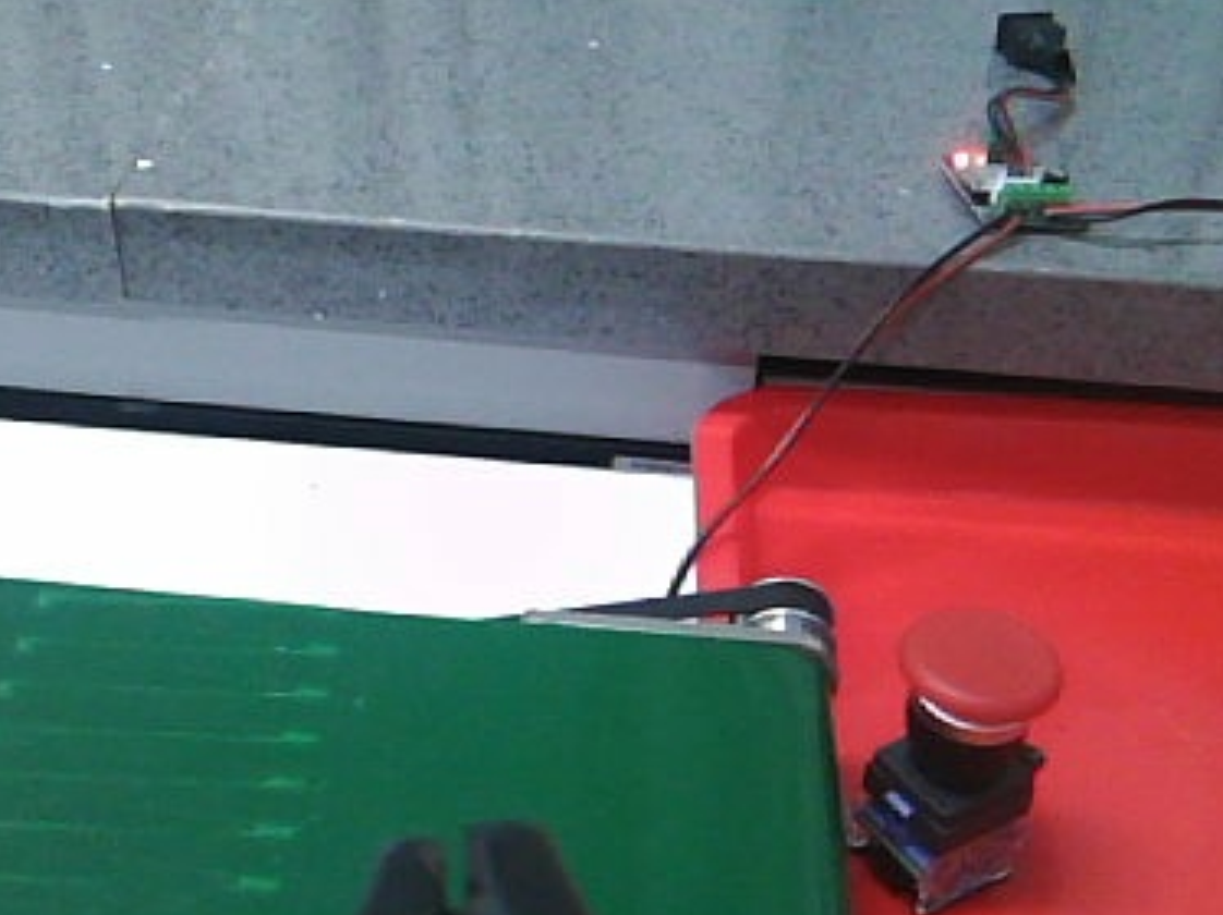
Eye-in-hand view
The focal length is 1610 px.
the red button est. width = 3.7 centimeters
the red button depth estimate = 39.0 centimeters
